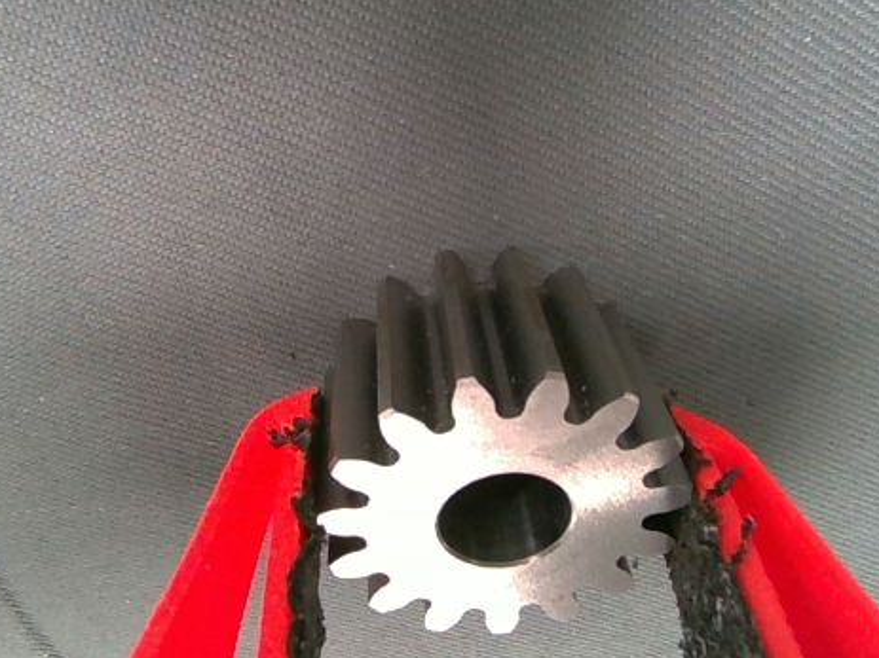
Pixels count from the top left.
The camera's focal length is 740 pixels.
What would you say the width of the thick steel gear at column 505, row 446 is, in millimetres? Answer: approximately 37 mm
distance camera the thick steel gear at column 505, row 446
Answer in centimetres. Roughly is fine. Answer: approximately 8 cm
